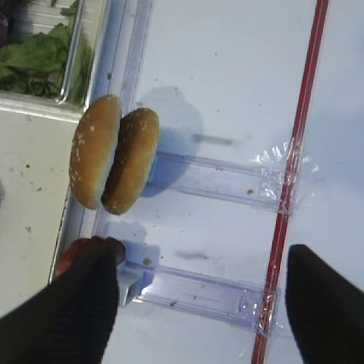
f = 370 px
Prompt: Going by depth from the camera, is the paired bun halves located at column 115, row 161 the nearer one relative to pixel column 180, row 13?
Response: Yes.

Prompt: camera to pixel column 74, row 170 distance pls
Answer in inches.
Response: 10.1

Prompt: Does pixel column 226, row 305 sit beyond the 20 inches mark from the camera?
Response: No.

Prompt: Looking at this photo, what's the depth of pixel column 52, row 83? Answer in inches.
Response: 13.8

Prompt: Camera-to-pixel column 305, row 334 range? Answer in inches.
Response: 4.0

Prompt: distance camera pixel column 178, row 36
Answer in inches.
Response: 13.9

